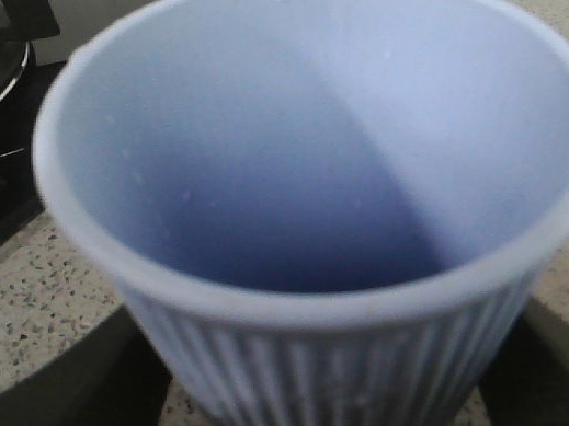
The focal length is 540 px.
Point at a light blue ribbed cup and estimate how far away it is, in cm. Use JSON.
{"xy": [323, 172], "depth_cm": 12.8}
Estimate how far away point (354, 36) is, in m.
0.11
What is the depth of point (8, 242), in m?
0.20
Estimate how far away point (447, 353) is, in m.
0.07
